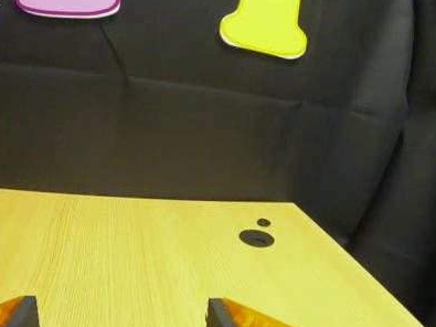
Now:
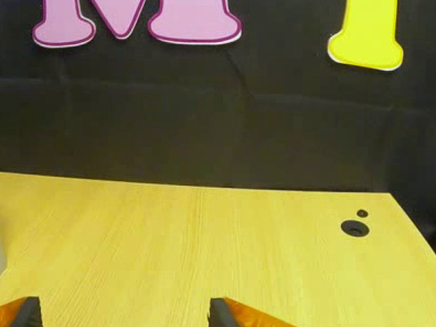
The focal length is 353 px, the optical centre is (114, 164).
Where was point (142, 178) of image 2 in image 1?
[1, 181]
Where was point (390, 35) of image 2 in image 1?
[292, 20]
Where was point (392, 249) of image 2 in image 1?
[304, 259]
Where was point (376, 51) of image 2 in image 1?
[276, 35]
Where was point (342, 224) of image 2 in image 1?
[241, 234]
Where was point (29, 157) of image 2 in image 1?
out of view
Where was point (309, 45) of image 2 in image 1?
[199, 25]
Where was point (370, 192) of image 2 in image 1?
[269, 201]
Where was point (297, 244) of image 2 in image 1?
[188, 256]
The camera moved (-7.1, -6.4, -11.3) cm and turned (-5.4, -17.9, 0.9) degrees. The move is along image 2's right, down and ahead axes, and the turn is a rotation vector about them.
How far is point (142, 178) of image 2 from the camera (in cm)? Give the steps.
Match in image 1: (1, 181)
Lens distortion: small
Without the rotation = (1, 181) rotated by (5.4, 17.9, -0.9) degrees = (115, 148)
Disparity in y = 148 - 178 = -30 px
Pixels from centre = 148 - 164 = -16 px
Depth = (focal length * move down - pixels from centre * move ahead) / disparity = (353 * (-6.4) - (-16) * (-11.3)) / (-30) = (-2259.2 - 180.8) / (-30) = -2440 / (-30) = 81.3 cm
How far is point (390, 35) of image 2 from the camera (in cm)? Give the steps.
Match in image 1: (292, 20)
Lens distortion: too large to triangulate
Depth by eye ~ 52.0 cm
